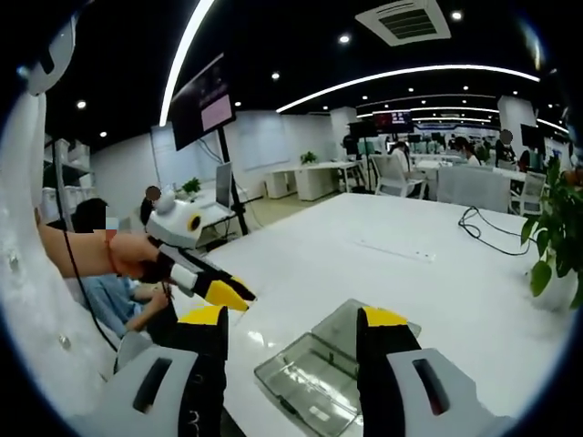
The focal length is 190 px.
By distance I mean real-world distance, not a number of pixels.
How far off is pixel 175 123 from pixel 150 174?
13.397 feet

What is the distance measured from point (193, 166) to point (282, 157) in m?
2.642

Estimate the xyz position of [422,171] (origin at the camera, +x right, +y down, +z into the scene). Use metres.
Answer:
(1.724, -0.683, 2.073)

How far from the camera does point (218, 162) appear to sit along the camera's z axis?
15.485 feet

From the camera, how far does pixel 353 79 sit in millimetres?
3005

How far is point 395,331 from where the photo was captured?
2.73 inches

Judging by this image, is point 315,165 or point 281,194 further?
point 281,194

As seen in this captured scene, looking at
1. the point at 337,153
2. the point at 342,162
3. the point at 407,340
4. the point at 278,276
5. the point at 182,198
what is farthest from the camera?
the point at 337,153

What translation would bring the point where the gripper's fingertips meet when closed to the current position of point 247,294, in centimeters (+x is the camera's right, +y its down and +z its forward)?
(-6.9, 4.2, 13.6)

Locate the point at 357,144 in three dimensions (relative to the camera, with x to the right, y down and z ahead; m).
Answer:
(1.336, -1.611, 3.556)

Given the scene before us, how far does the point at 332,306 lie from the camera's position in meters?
0.387

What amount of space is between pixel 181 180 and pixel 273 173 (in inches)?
96.17

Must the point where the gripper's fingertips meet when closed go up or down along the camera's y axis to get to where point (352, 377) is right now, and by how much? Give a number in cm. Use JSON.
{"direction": "down", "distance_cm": 17.8}

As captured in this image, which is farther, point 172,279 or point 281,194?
point 281,194

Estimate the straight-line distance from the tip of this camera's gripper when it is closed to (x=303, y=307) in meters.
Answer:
0.304

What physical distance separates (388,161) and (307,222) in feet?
4.931

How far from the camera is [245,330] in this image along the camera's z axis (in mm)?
358

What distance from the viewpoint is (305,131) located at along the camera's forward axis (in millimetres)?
5920

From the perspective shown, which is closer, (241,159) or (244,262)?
(244,262)

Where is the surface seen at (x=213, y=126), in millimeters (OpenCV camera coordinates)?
(-355, -439, 743)

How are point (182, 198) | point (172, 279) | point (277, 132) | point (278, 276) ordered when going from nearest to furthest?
1. point (172, 279)
2. point (278, 276)
3. point (182, 198)
4. point (277, 132)

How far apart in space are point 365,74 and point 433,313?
13.449 ft

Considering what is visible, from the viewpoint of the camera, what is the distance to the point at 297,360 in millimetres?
272

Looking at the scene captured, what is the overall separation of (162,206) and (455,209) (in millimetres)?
1090

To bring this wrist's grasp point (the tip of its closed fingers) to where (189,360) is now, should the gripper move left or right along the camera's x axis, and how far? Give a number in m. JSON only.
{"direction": "left", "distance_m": 0.041}

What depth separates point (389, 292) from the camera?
0.379m

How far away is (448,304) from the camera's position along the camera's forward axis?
0.281 meters
